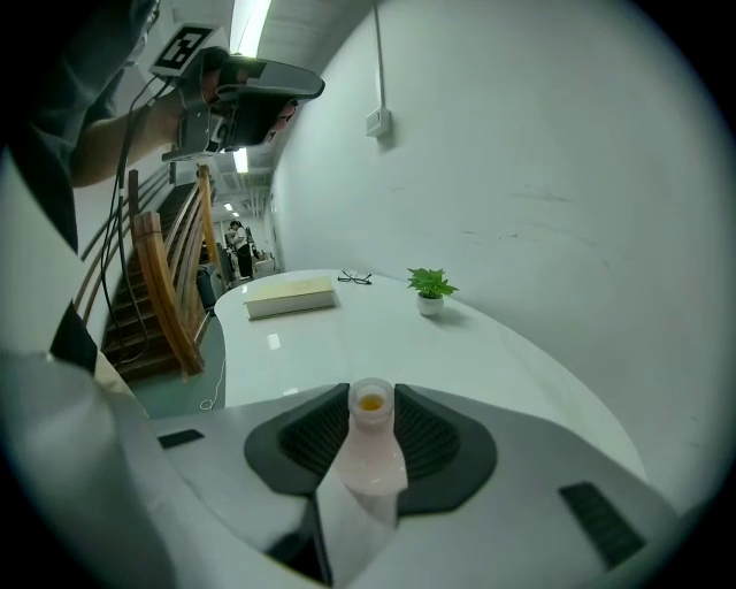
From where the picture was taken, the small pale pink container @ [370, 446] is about 5.1 inches away.
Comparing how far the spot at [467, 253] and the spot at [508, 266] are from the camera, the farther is the spot at [467, 253].
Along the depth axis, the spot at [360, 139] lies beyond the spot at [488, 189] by 11.8 inches.
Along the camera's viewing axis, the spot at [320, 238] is 49.4 inches out.
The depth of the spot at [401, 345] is 10.9 inches.
